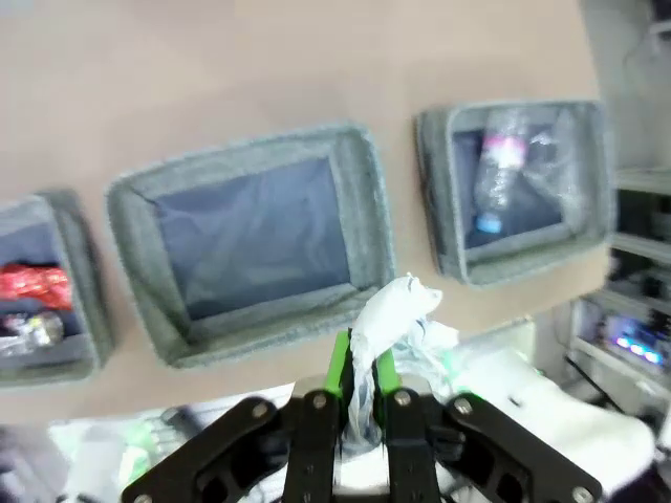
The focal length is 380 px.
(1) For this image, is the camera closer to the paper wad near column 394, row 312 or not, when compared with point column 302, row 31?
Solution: Yes
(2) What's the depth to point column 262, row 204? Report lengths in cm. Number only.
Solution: 43.8
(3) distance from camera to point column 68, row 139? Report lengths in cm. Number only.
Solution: 36.7
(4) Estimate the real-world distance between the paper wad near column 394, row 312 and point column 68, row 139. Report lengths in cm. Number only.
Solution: 45.4
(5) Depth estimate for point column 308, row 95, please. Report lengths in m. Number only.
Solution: 0.425
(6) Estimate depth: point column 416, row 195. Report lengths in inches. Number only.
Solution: 19.0
